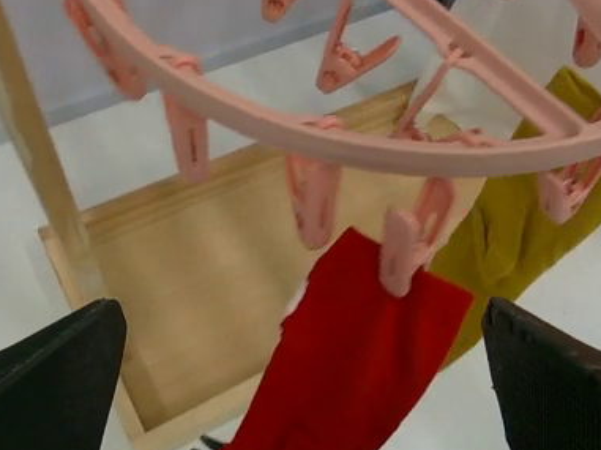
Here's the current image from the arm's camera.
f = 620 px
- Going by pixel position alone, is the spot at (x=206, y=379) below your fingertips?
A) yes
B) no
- A
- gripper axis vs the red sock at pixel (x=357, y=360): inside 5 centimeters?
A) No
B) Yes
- A
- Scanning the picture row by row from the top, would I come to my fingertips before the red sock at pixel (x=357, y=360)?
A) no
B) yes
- B
